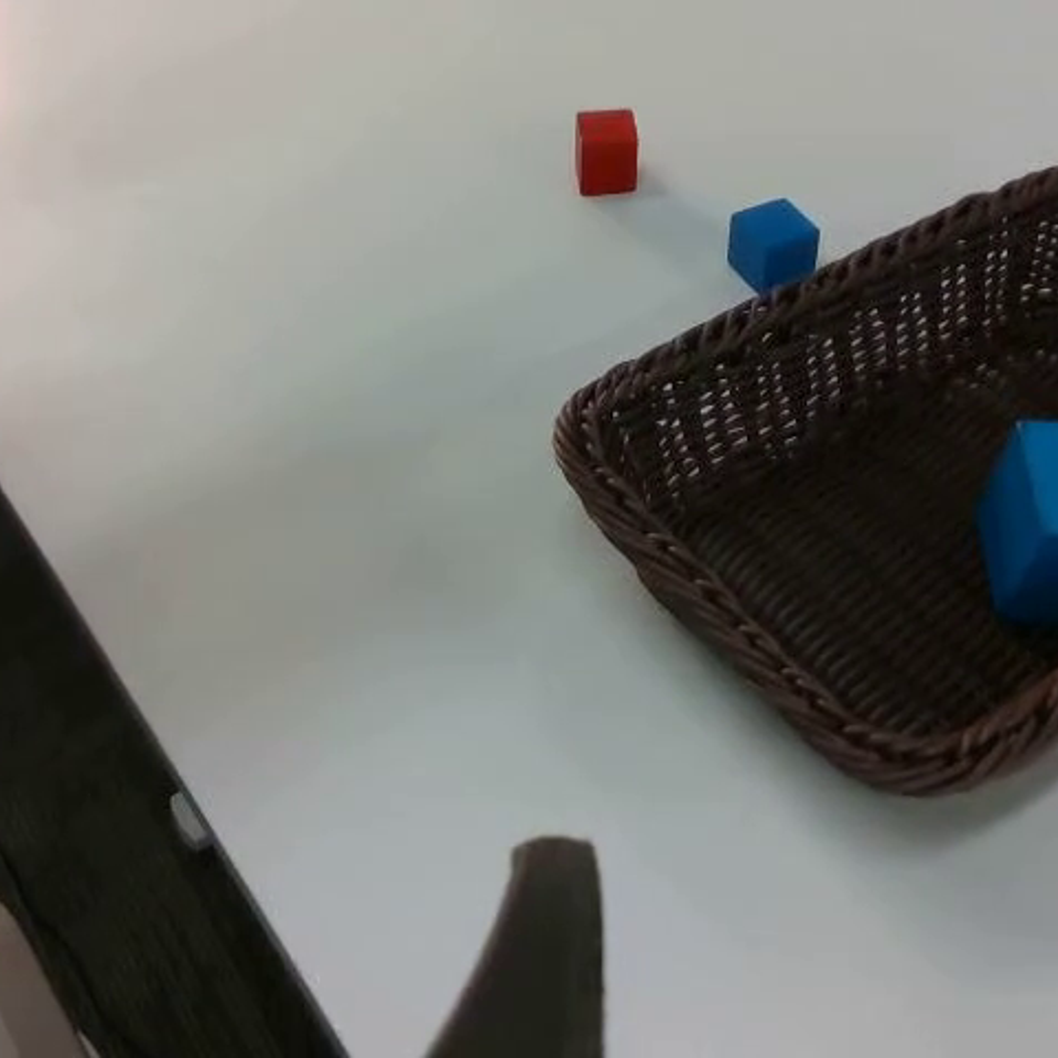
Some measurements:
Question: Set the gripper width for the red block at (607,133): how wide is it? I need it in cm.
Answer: 2.9 cm

